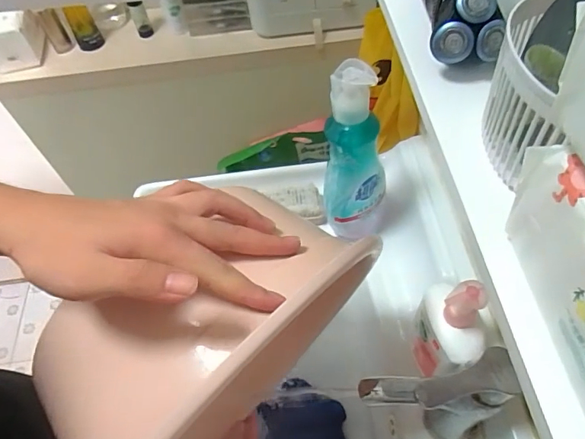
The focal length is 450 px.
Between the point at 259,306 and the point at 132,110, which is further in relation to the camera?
the point at 132,110

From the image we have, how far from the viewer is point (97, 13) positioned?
3.158 feet

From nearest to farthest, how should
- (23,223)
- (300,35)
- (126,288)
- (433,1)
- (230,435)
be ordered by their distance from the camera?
(126,288), (23,223), (433,1), (230,435), (300,35)

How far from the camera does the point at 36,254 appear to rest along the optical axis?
0.849 ft

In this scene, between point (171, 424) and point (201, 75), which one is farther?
point (201, 75)

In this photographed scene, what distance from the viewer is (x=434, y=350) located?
0.498m

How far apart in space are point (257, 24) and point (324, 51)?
0.154 meters

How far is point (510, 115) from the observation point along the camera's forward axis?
260 millimetres

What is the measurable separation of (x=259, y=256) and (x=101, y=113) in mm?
796

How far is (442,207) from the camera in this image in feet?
2.101

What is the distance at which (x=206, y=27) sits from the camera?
3.038 feet

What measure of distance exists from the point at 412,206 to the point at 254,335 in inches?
17.99

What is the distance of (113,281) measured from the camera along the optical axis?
244 mm

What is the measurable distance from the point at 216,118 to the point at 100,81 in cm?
24.3

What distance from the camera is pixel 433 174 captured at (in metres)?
0.656

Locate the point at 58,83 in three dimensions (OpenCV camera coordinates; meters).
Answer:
(-0.465, -0.271, 0.912)

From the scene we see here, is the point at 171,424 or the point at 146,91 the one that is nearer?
the point at 171,424

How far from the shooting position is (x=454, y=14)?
32.8cm

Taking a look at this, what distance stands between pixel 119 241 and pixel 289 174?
491mm

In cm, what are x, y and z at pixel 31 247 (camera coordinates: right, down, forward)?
(-14.8, 1.6, 26.1)

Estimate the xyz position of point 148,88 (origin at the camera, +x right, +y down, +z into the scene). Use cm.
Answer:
(-29.7, -27.1, 94.2)

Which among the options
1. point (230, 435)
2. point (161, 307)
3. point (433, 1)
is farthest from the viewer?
point (230, 435)

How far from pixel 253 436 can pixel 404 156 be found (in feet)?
1.488
